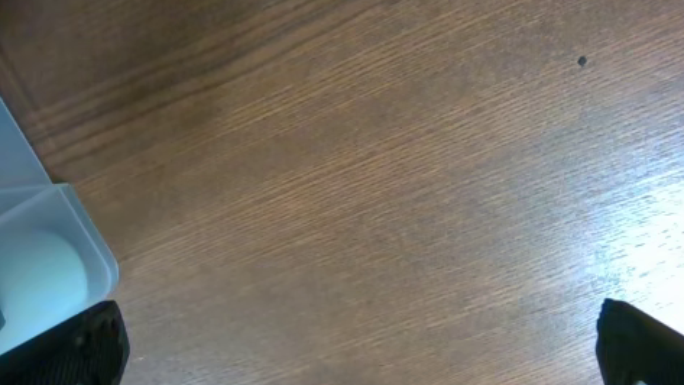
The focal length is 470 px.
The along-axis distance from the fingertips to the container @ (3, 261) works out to 0.172 metres.
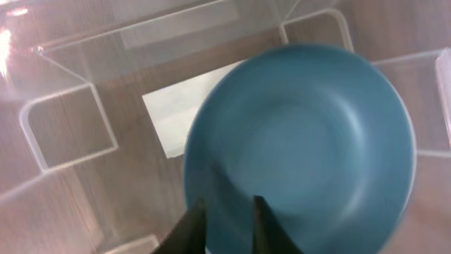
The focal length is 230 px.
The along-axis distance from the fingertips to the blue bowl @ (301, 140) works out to 0.140 metres.
